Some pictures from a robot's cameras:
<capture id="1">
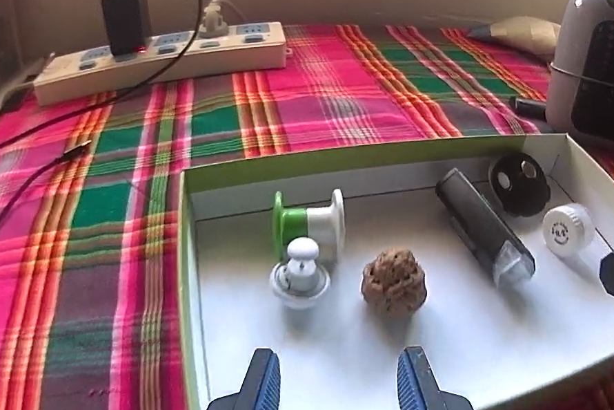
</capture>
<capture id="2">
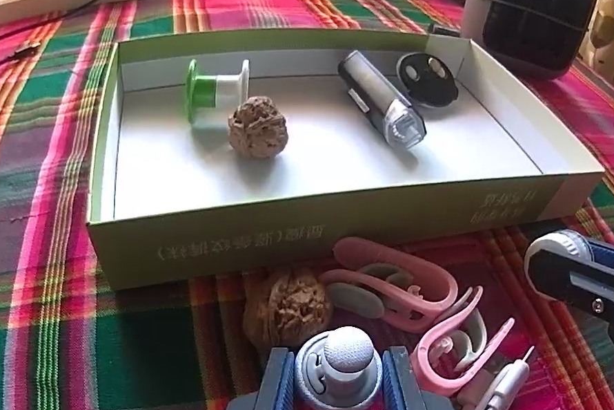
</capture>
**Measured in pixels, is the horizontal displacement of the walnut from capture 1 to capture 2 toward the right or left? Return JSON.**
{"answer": "left"}

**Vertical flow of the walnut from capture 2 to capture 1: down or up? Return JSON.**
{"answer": "down"}

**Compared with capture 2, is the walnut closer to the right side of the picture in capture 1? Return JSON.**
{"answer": "yes"}

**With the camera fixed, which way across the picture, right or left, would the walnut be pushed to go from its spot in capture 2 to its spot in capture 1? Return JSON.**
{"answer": "right"}

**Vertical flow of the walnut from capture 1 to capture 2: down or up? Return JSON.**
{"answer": "up"}

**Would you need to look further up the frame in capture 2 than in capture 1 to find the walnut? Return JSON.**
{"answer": "yes"}

